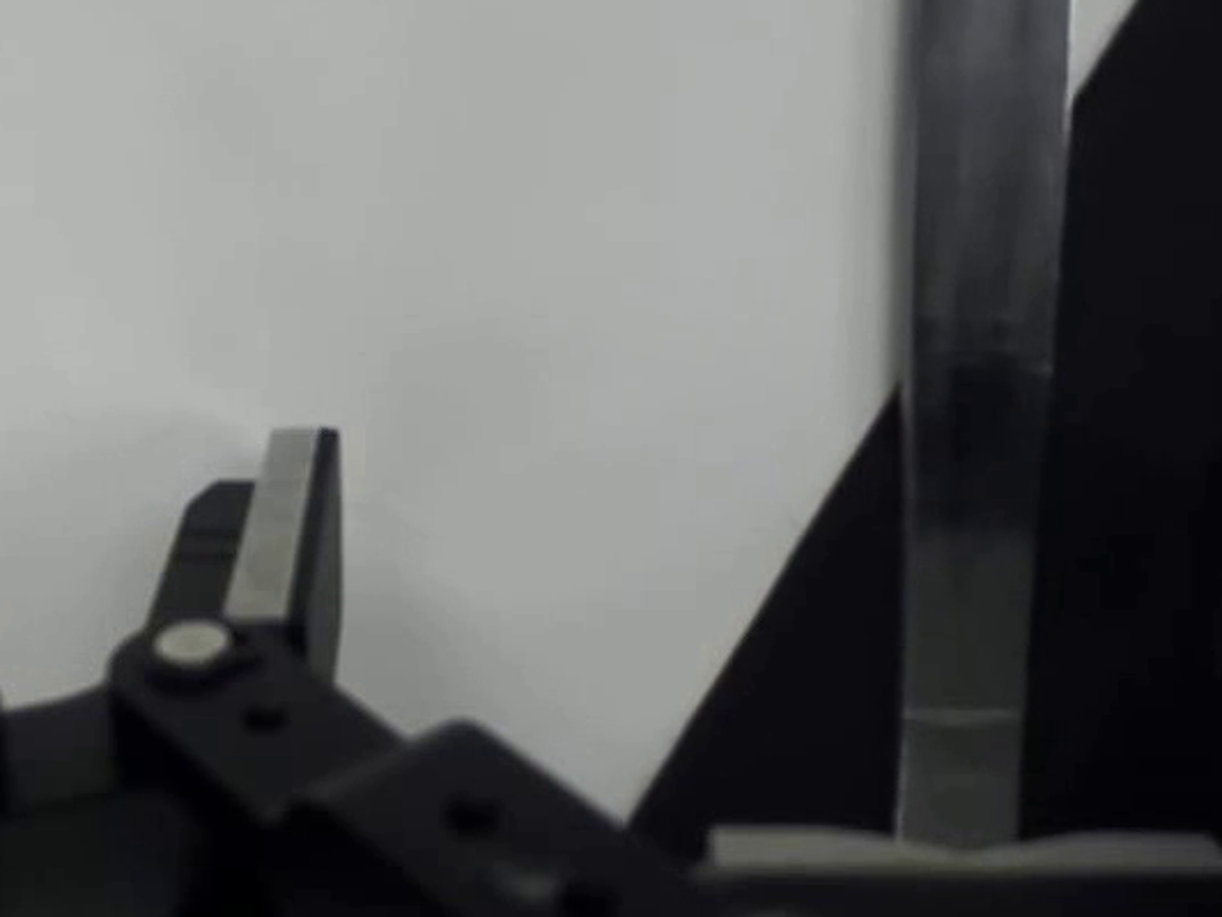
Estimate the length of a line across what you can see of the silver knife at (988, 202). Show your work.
Physical span ≈ 1.7 cm
Edges: (893, 198), (1063, 206)
Apparent span = √((1063 − 893)² + (206 − 198)²) = 170 px
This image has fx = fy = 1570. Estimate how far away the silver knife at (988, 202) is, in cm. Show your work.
Depth = focal length × physical span ÷ apparent span = 1570 × 1.7 ÷ 170 = 15.7 cm
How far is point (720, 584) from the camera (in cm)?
16.6
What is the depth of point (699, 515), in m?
0.17
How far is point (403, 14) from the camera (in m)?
0.15
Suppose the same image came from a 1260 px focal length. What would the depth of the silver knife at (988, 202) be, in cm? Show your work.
Depth = focal length × physical span ÷ apparent span = 1260 × 1.7 ÷ 170 = 12.6 cm
